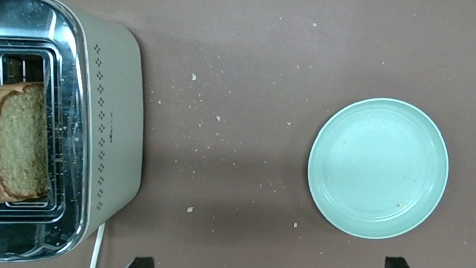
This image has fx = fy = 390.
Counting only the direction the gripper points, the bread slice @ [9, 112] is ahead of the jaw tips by 6.6 in.
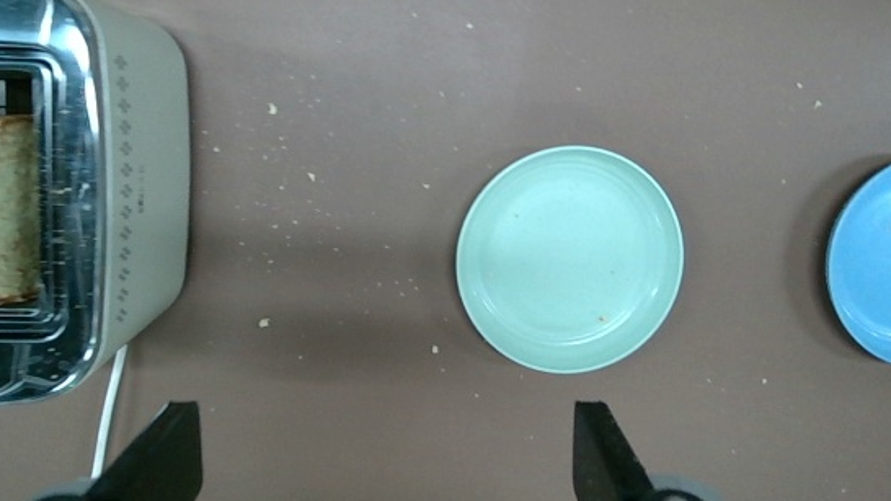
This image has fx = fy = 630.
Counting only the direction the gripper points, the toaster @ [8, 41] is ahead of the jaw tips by 7.5 in.
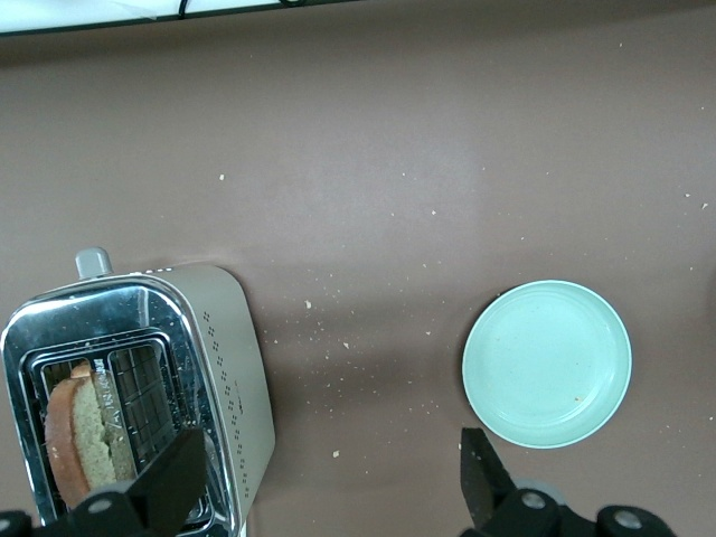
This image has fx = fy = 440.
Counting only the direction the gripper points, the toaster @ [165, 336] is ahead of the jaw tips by 6.5 in.
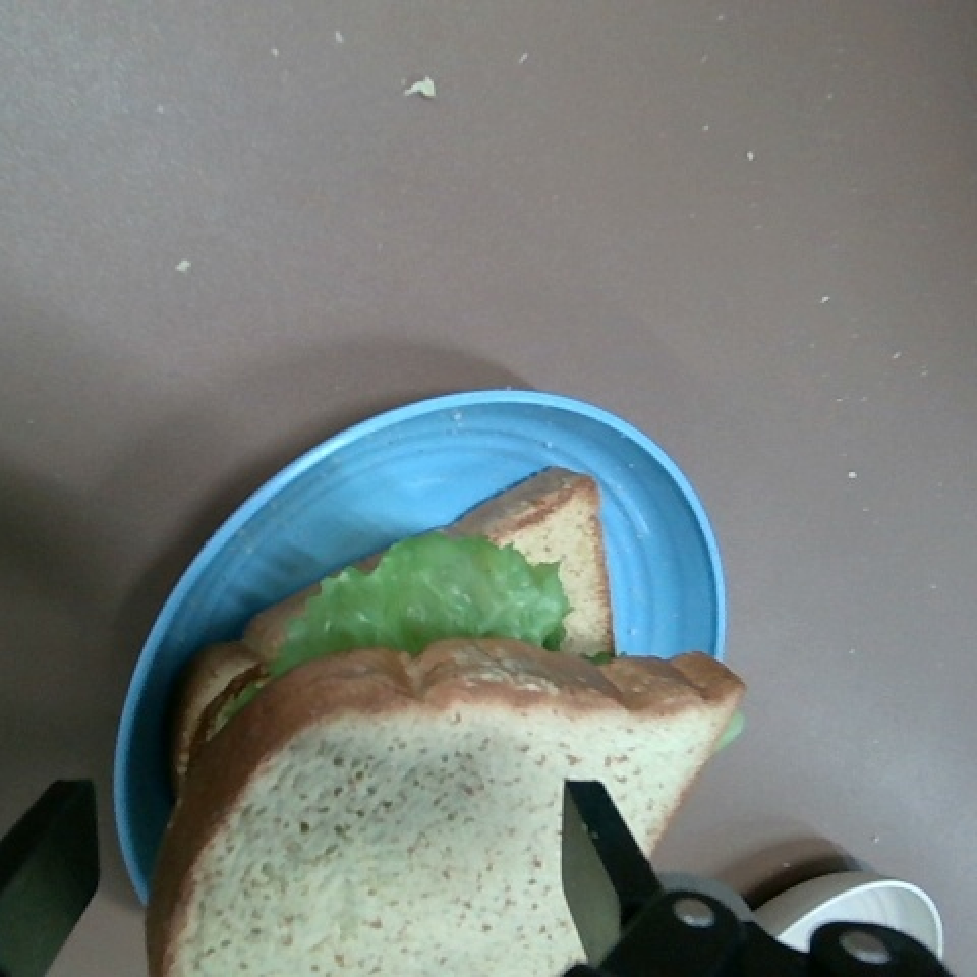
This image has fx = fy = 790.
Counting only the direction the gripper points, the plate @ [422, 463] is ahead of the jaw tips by 2.4 in.
